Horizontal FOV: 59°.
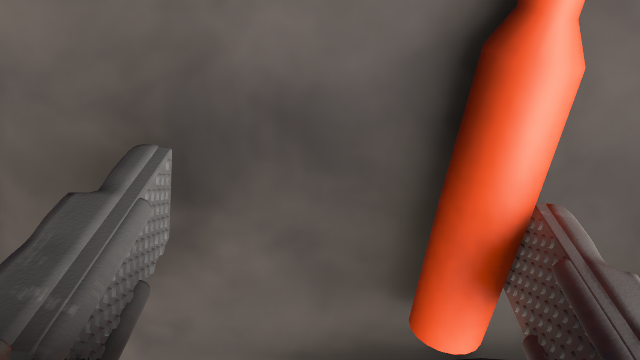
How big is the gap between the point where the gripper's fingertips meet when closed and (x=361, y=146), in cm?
2.1

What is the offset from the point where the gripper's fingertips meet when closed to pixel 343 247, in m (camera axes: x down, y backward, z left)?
(0.010, -0.017, 0.000)

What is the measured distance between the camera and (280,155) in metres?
0.157

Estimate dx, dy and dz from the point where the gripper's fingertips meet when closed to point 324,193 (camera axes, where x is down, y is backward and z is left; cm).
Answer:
(-0.7, -0.9, 0.6)

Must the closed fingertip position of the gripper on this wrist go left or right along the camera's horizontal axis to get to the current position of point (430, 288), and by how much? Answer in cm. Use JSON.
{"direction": "right", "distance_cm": 2.4}

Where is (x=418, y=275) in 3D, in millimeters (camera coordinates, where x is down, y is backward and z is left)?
(30, -173, -30)

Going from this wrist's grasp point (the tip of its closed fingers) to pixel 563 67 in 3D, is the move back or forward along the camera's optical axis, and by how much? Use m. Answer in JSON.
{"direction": "back", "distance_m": 0.030}

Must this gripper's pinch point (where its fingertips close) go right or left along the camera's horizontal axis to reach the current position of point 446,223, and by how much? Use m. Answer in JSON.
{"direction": "right", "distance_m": 0.026}

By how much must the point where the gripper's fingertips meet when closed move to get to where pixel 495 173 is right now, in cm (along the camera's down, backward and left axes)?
(-1.2, 1.8, -3.5)

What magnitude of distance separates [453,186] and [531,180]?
0.019 m

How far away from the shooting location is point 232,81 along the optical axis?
148mm

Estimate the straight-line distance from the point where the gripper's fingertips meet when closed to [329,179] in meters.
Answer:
0.013

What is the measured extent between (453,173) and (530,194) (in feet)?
0.063

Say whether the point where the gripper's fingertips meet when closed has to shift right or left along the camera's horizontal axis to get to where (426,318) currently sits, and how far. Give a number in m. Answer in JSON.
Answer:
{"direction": "right", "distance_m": 0.023}

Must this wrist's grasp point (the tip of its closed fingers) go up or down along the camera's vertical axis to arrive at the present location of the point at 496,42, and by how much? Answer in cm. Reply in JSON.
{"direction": "up", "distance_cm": 4.3}

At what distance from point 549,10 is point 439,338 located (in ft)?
0.296

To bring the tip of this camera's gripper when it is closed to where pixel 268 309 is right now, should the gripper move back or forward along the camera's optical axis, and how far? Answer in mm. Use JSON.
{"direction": "forward", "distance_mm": 28}

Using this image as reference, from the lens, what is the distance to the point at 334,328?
184 mm

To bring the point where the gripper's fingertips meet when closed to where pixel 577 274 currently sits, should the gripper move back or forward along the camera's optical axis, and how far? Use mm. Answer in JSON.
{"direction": "back", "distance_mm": 34}

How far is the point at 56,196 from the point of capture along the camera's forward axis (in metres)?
0.165
